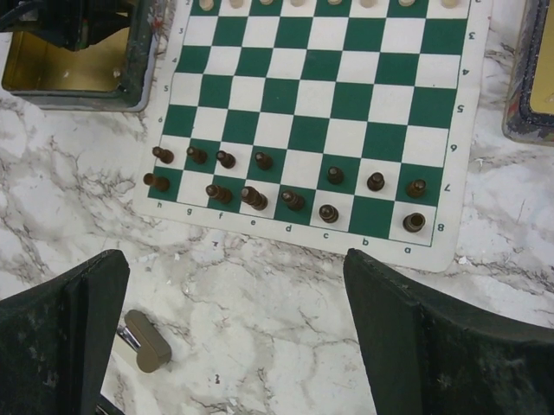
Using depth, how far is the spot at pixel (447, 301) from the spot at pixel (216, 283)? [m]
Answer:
0.316 m
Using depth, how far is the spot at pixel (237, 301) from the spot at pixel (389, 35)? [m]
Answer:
0.307 m
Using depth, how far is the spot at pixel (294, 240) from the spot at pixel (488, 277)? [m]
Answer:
0.172 m
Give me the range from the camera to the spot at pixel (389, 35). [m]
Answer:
0.383 m
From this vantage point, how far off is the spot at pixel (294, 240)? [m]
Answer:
0.375 m
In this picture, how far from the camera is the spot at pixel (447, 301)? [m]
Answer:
0.094 m
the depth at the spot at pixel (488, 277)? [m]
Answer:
0.338 m
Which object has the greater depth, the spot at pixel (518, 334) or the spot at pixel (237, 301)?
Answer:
the spot at pixel (237, 301)
